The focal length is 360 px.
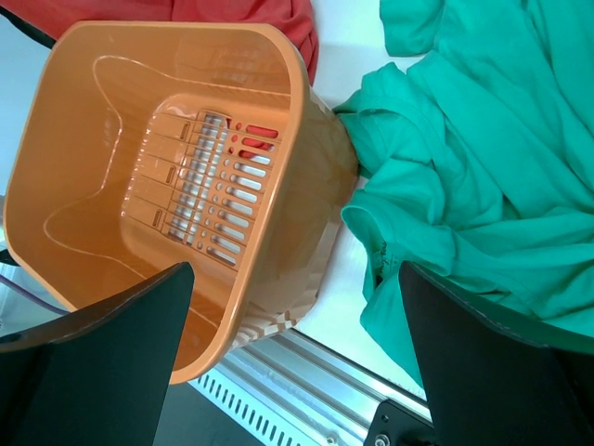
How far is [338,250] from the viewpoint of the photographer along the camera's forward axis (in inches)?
15.17

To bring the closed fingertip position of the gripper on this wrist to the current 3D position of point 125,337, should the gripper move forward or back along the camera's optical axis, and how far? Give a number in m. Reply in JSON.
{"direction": "back", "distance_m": 0.055}

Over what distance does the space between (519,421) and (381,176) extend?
0.253 meters

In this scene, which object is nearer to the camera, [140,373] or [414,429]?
[140,373]

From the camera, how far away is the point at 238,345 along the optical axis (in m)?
0.277

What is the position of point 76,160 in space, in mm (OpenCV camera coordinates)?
(-290, -88, 470)

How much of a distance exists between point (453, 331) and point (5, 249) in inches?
21.70

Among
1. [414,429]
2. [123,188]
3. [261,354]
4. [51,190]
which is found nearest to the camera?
[414,429]

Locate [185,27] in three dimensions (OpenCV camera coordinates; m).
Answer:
(-0.093, -0.164, 0.294)

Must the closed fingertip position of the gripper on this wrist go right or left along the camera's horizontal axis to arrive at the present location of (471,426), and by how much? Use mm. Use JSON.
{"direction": "right", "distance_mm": 45}

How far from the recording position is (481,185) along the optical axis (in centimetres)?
28.1

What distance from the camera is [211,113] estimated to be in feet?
1.566

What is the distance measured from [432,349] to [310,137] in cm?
17.5

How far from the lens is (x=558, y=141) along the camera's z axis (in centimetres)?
24.5

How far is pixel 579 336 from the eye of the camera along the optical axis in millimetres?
74

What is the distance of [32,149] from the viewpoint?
427 millimetres

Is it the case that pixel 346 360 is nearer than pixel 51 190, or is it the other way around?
pixel 346 360

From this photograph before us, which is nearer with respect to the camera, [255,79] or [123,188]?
[255,79]

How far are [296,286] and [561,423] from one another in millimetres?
258

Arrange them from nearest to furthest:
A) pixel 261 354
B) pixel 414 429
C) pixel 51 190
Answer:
pixel 414 429
pixel 261 354
pixel 51 190

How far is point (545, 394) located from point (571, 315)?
0.752 ft

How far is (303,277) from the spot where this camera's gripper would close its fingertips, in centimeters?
17.6

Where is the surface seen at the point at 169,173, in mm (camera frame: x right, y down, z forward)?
(-179, -76, 502)

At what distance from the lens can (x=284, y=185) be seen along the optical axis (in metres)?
0.232

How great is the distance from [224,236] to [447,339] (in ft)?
1.195

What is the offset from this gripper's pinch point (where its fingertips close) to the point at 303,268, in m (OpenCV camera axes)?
(0.007, 0.018, 0.167)

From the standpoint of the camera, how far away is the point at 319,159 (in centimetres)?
27.7
